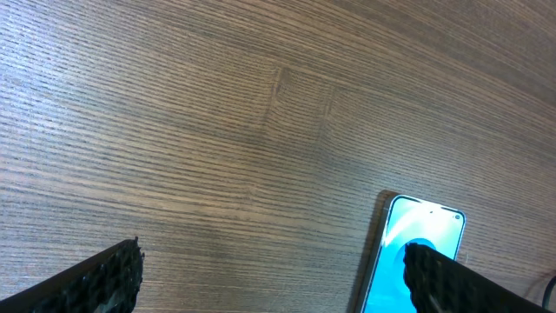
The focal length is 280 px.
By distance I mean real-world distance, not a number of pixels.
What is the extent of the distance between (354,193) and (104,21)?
0.569 feet

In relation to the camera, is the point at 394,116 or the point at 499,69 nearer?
the point at 394,116

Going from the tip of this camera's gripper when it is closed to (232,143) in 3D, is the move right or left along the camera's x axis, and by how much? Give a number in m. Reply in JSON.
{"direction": "left", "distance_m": 0.026}

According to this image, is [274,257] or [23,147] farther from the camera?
[274,257]

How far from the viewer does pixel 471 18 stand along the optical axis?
8.40 inches

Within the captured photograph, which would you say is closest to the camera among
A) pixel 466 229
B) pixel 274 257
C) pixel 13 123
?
pixel 13 123

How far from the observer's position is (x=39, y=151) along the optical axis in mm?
135

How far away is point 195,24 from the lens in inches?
6.03

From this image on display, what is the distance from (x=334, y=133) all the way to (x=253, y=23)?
83 millimetres

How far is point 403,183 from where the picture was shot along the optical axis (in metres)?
0.20

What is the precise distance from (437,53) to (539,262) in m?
0.22

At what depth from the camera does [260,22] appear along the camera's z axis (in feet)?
0.54

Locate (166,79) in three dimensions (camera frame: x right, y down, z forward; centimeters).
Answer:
(-6.0, -4.2, 15.0)

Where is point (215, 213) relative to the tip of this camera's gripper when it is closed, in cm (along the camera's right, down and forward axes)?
(-3.5, -0.1, 6.7)

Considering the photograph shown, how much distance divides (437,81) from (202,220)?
19.1 cm

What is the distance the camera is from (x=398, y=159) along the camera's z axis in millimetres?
200

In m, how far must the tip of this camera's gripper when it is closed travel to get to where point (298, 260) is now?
0.09

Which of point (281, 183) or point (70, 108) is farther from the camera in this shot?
point (281, 183)

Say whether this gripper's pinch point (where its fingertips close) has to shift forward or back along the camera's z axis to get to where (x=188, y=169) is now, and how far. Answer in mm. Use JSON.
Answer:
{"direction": "forward", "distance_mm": 61}

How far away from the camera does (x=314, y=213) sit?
182mm

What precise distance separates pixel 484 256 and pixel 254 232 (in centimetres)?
20.0

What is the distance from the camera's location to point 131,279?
0.09m

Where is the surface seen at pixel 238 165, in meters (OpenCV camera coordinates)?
(-0.024, 0.005, 0.165)

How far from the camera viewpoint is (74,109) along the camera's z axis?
13.8 cm

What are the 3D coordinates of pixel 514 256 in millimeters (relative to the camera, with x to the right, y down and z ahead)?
(207, 87, 245)

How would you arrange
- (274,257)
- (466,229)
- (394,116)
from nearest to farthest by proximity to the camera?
1. (274,257)
2. (394,116)
3. (466,229)

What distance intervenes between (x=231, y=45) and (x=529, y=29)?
25.1 centimetres
